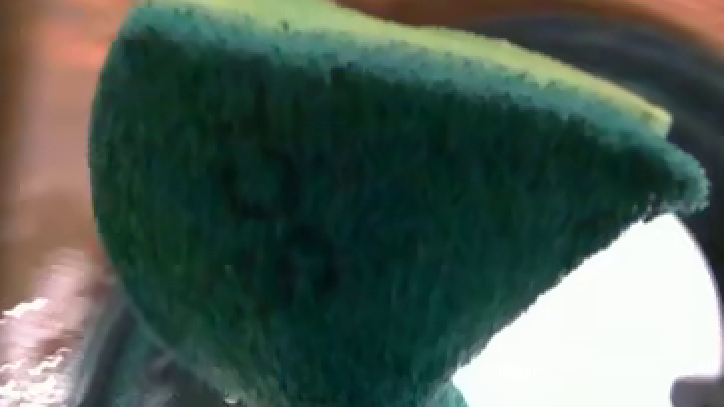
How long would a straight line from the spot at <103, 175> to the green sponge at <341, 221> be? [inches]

1.2 in

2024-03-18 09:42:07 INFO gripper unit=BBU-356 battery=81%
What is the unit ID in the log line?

BBU-356

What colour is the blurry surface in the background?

Reddish brown

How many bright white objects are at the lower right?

One

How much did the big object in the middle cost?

Can't tell from the photo

